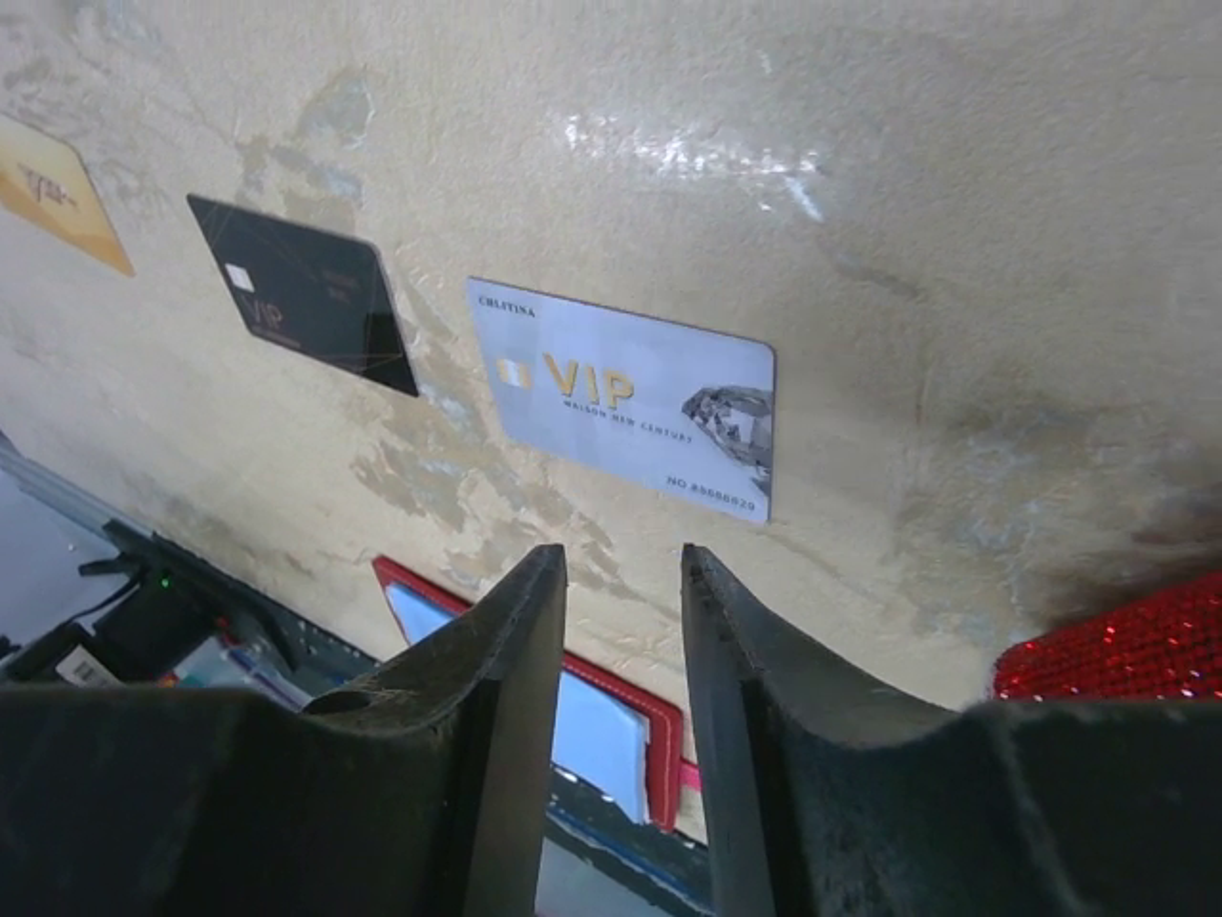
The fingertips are 4.6 cm off the table.
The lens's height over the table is 12.5 cm.
